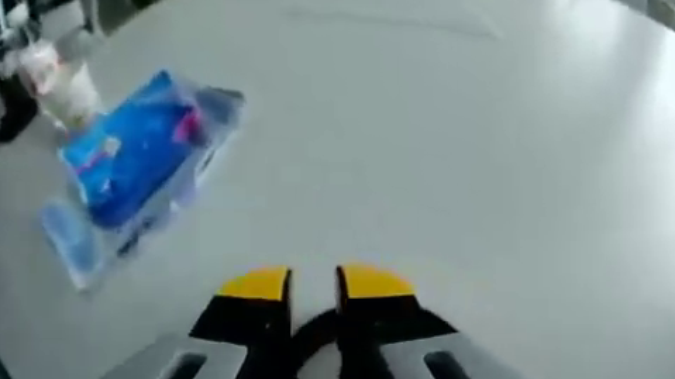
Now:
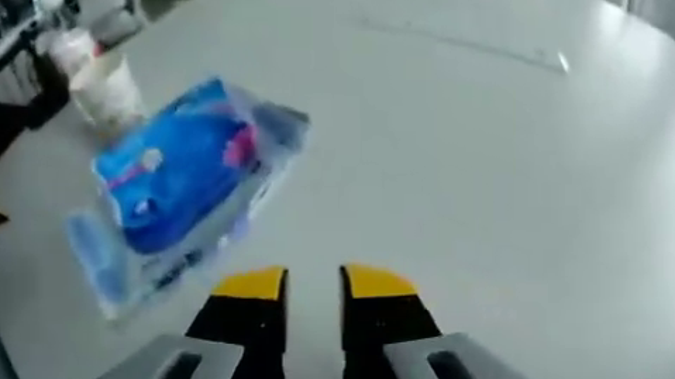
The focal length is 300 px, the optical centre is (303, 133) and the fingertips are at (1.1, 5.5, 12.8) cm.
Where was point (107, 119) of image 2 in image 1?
[73, 117]
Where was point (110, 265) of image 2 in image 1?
[79, 241]
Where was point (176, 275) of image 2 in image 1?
[135, 240]
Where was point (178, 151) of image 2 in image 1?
[134, 136]
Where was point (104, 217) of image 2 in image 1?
[73, 202]
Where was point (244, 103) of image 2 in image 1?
[188, 89]
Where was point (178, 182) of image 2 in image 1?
[134, 162]
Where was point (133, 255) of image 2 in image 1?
[98, 230]
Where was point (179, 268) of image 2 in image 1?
[137, 234]
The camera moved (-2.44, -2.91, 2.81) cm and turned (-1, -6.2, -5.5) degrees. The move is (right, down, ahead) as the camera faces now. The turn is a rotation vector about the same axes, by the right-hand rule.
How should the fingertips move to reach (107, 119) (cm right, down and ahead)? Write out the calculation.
Same point in image 1: (73, 117)
Lens distortion: too large to triangulate
Depth by eye ≈ 24.4 cm
Right of the camera ≈ -18.8 cm
Down from the camera ≈ -1.4 cm
From the fingertips = (right, down, depth) - fingertips = (-18.8, -1.4, 24.4) - (1.1, 5.5, 12.8) = (-19.9, -6.9, 11.6) cm
Would closing now pinch that exact spot? no
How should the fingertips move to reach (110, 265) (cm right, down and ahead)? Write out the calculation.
Same point in image 1: (79, 241)
Lens distortion: too large to triangulate
Depth by eye ≈ 16.7 cm
Right of the camera ≈ -13.8 cm
Down from the camera ≈ 9.5 cm
From the fingertips = (right, down, depth) - fingertips = (-13.8, 9.5, 16.7) - (1.1, 5.5, 12.8) = (-14.9, 4.0, 3.9) cm
Would closing now pinch that exact spot? no
